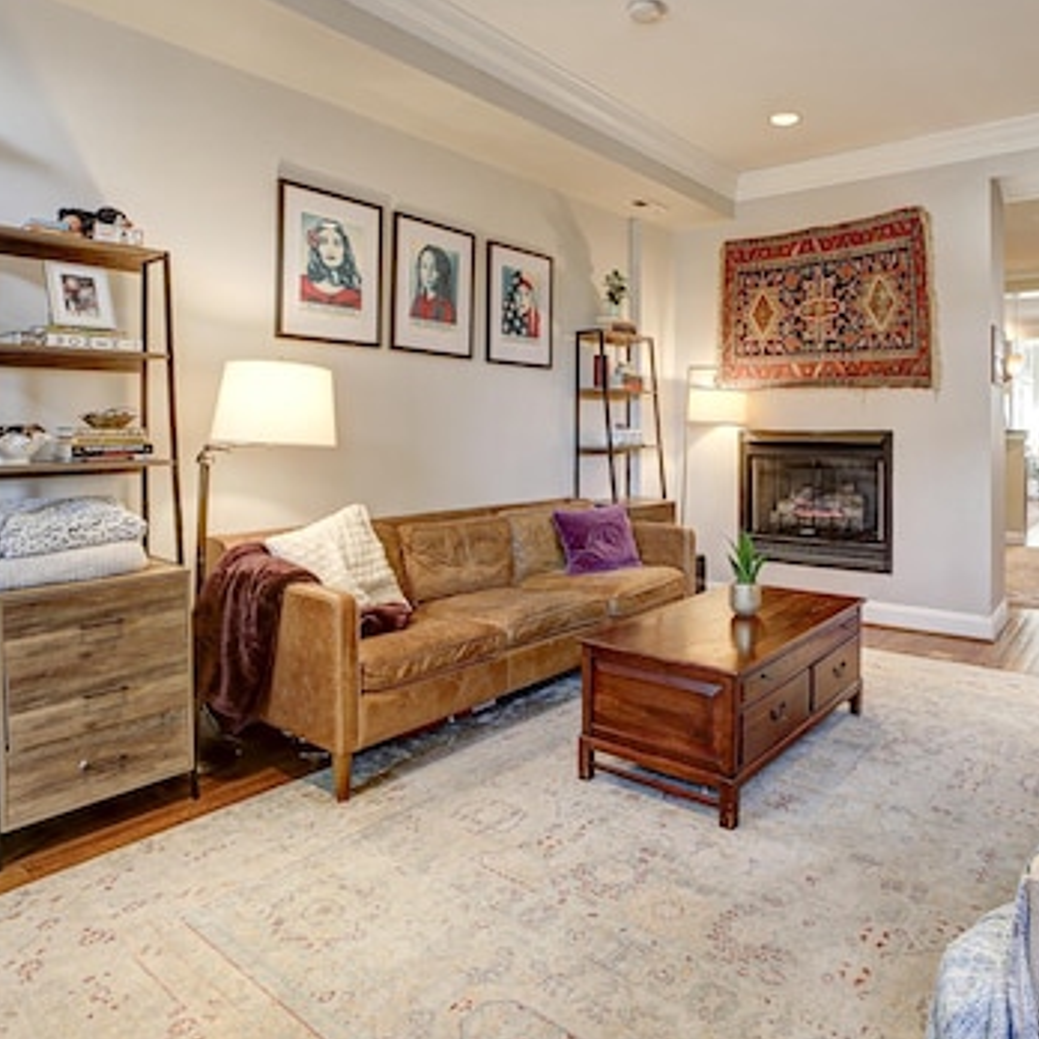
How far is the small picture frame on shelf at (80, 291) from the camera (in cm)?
269.7
